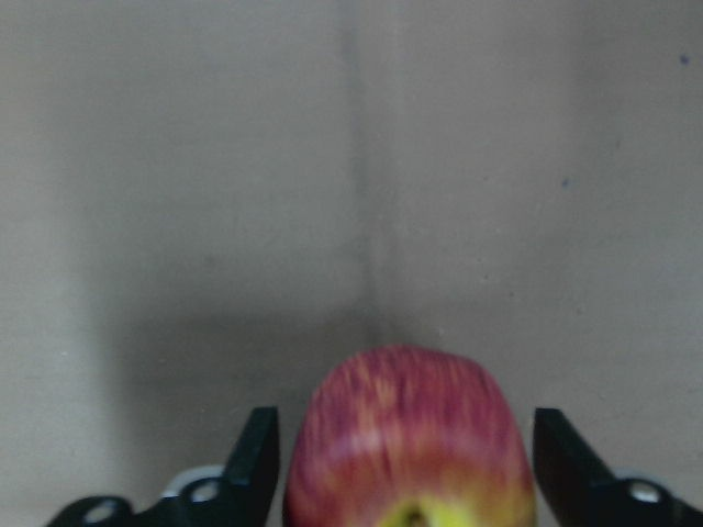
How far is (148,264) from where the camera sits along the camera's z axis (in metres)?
0.166

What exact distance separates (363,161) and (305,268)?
0.125ft

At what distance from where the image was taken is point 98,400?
17.5 centimetres

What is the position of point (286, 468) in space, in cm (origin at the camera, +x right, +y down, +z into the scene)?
(-2.6, 7.1, 17.6)

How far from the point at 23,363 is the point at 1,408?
0.064 feet

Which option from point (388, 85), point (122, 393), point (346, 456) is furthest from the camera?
point (122, 393)

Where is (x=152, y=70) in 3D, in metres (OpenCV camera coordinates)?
(-0.063, -0.058, 0.155)

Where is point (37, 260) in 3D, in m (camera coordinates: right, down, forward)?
(-0.105, -0.001, 0.167)

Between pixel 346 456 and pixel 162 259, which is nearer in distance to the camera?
pixel 346 456

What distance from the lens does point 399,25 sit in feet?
0.491

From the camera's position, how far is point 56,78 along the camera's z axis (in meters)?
0.156

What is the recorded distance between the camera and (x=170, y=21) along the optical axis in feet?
0.498

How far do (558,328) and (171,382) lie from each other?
129 millimetres

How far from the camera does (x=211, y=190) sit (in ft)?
0.526

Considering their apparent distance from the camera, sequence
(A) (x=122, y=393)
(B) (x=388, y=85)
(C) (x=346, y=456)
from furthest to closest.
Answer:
1. (A) (x=122, y=393)
2. (B) (x=388, y=85)
3. (C) (x=346, y=456)

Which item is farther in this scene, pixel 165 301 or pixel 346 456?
pixel 165 301

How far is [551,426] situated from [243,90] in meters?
0.127

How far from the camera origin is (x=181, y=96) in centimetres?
15.6

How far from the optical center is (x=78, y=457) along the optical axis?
0.179m

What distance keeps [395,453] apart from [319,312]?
65mm

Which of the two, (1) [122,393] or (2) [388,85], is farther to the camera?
(1) [122,393]

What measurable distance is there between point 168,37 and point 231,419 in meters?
0.123

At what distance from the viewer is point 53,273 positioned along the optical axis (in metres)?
0.168
